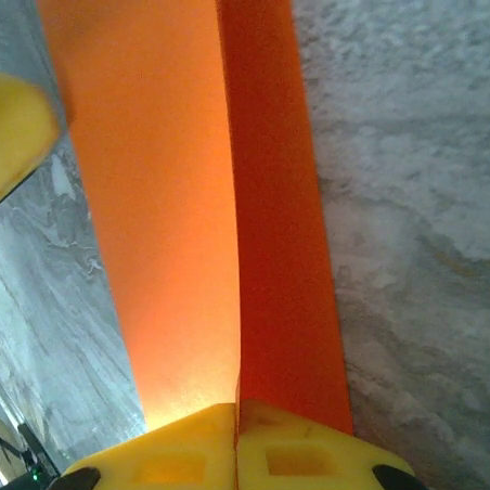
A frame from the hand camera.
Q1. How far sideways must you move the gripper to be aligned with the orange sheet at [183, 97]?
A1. left: 1.2 cm

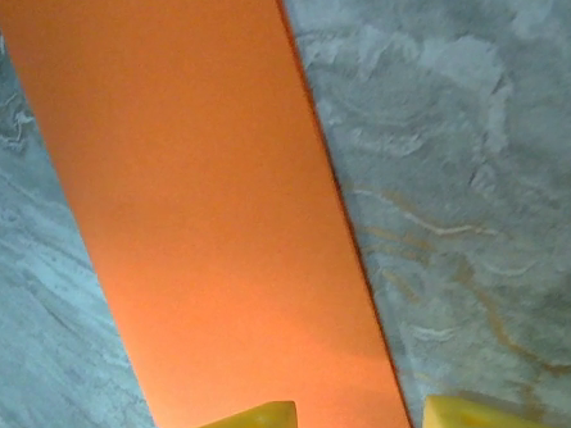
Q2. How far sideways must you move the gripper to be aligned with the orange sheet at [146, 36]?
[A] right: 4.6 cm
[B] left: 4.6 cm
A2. B

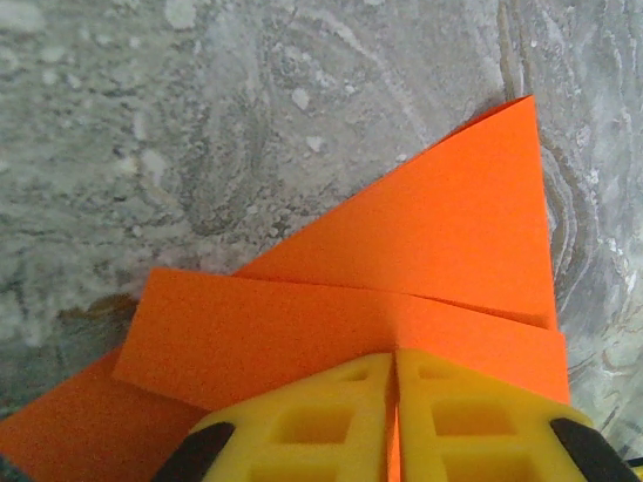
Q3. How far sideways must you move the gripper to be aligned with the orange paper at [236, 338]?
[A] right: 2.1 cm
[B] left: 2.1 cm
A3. B

